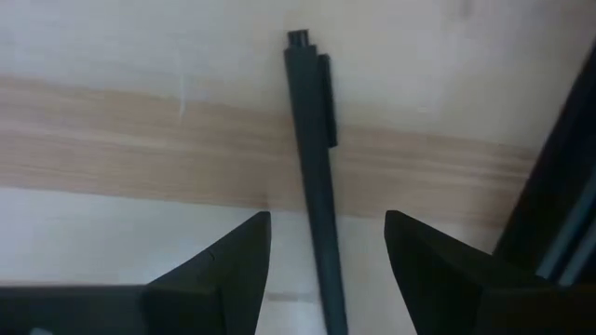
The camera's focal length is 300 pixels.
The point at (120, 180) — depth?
98 mm.

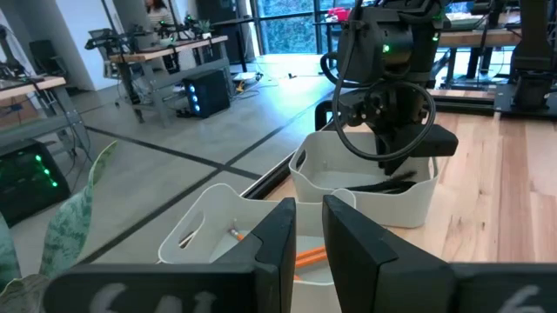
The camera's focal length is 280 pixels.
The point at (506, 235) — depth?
350 mm.

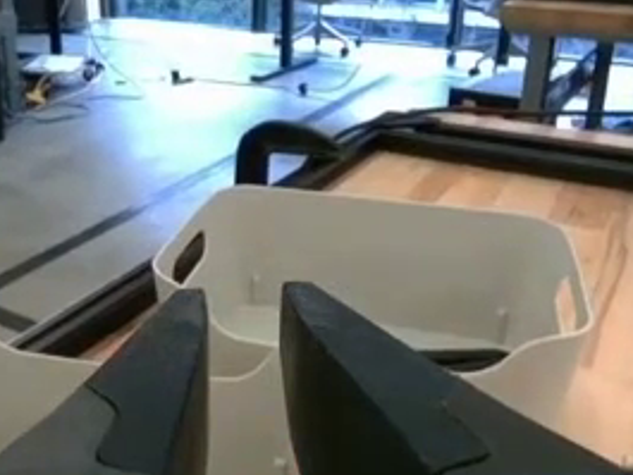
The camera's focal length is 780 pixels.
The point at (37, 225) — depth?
2722 mm.

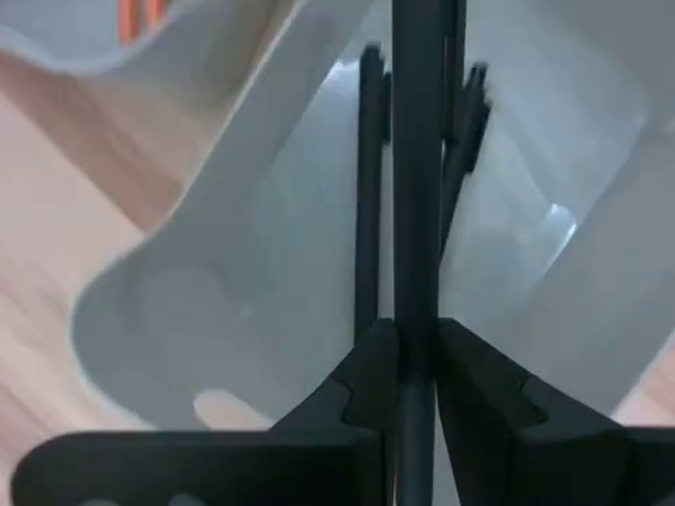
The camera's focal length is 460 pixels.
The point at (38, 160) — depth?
205 mm.

